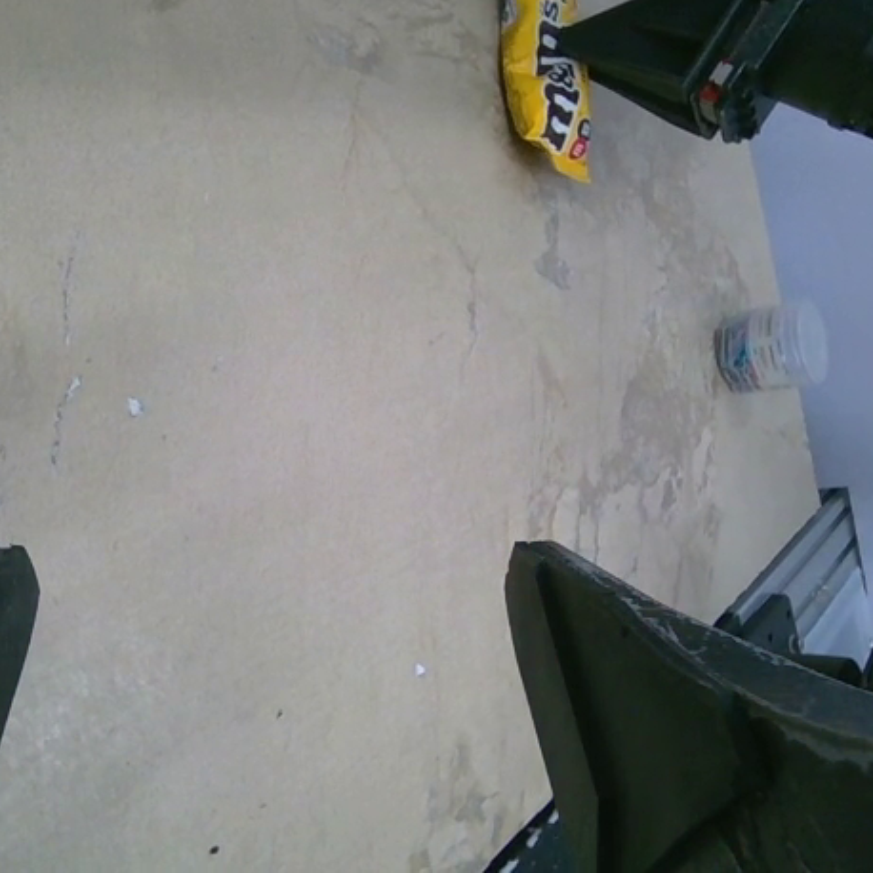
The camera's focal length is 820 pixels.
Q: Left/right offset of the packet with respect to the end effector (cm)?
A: Looks like 12.6 cm to the right.
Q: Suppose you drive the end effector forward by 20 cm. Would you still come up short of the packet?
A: yep
